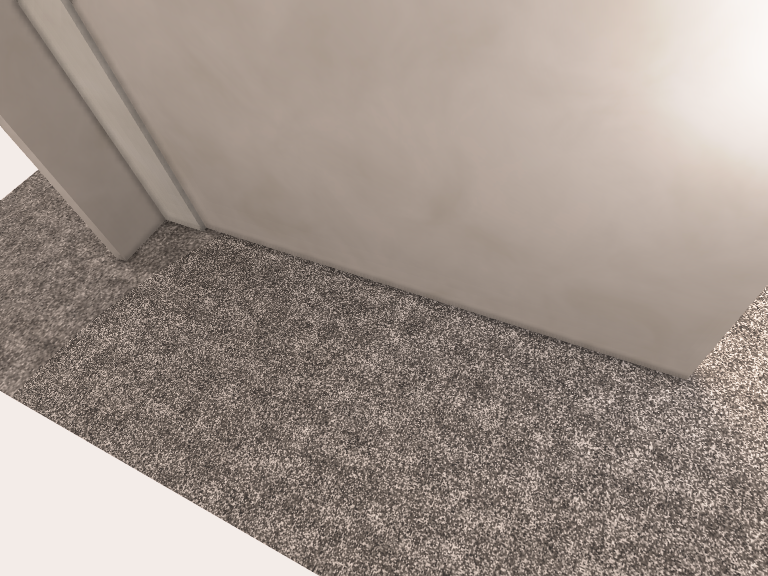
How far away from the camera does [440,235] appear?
1820 millimetres

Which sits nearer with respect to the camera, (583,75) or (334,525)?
(583,75)

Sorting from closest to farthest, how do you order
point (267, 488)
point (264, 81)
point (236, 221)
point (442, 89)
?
point (442, 89) < point (264, 81) < point (267, 488) < point (236, 221)

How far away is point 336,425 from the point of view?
1900 mm

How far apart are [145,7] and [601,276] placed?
172.6 cm

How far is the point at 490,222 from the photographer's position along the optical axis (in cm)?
164.9

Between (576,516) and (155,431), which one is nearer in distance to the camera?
(576,516)

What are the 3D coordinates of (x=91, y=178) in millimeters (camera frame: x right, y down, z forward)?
(-1357, -508, 2270)

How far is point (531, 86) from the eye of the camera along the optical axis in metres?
1.213

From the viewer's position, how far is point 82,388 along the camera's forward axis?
214.4cm

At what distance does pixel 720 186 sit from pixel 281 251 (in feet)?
6.097

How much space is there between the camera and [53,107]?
2.032 metres

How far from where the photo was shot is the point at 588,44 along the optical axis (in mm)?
1079

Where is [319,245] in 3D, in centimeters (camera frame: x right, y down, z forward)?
(-29.9, -19.7, 226.7)

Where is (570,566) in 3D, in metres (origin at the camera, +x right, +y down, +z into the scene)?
(0.584, 0.873, 1.533)

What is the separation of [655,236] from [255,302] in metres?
1.668

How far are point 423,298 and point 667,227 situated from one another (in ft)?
3.494

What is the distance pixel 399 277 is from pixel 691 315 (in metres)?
1.107

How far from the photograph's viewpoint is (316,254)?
7.693ft

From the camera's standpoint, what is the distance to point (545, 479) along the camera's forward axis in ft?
5.552

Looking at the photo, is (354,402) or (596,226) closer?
(596,226)

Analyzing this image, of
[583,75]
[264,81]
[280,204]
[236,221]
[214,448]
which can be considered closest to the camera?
[583,75]

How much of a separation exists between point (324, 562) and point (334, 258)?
4.094 feet
